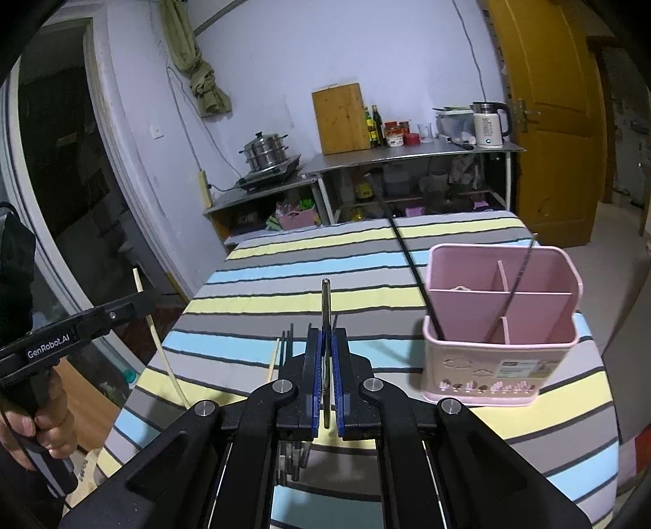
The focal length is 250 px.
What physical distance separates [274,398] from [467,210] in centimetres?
138.4

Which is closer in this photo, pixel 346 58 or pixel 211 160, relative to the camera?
pixel 346 58

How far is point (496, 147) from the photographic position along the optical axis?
87.4cm

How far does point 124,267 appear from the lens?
8.292 ft

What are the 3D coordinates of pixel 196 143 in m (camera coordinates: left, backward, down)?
(0.807, -1.293, -0.822)

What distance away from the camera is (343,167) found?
1.133 metres

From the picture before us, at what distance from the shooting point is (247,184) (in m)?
1.295

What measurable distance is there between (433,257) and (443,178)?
1.400 metres

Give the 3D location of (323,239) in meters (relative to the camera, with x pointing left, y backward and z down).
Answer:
(-0.001, -0.600, -0.081)

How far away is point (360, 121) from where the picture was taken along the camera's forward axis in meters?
1.301

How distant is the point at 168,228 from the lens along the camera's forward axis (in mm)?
1174

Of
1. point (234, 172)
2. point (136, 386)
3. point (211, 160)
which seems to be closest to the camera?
point (136, 386)

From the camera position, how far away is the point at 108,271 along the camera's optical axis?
2.341 metres

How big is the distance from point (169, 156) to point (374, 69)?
51.80 inches

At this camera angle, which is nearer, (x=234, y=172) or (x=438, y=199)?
(x=438, y=199)

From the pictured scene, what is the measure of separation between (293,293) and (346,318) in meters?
0.128

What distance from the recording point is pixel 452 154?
38.06 inches
